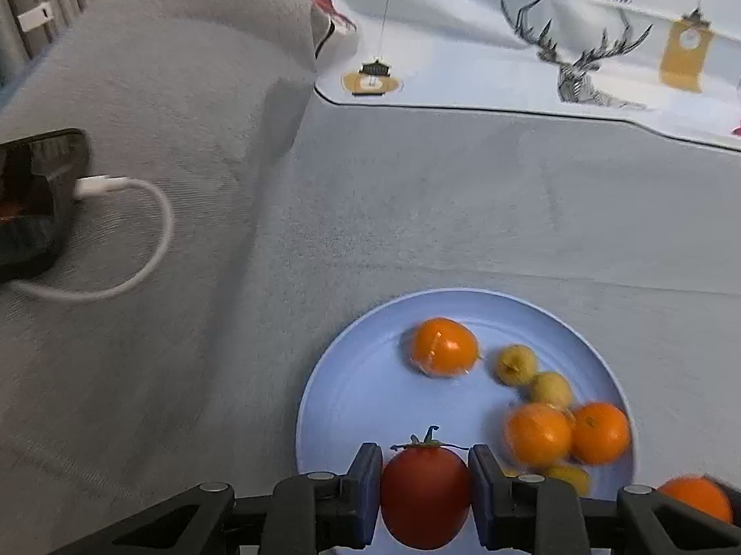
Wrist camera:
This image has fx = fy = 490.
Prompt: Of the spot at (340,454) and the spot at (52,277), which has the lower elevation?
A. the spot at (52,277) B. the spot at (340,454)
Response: B

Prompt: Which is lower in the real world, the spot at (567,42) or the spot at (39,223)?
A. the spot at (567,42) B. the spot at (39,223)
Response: A

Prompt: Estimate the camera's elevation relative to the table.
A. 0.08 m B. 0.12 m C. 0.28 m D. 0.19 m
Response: C

